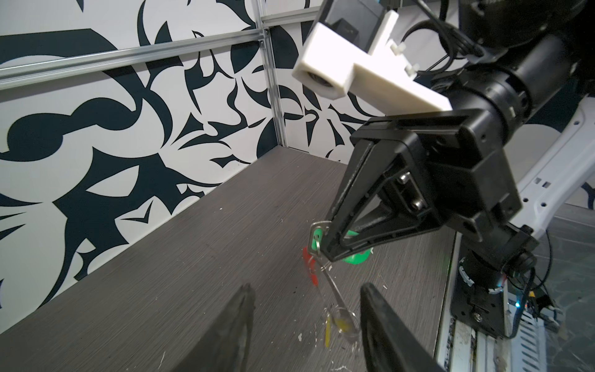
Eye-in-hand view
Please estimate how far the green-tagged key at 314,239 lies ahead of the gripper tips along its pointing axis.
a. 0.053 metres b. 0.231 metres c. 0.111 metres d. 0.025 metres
a.

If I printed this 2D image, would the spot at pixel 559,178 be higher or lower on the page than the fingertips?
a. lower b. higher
b.

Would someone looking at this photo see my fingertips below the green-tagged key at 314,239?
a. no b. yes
b.

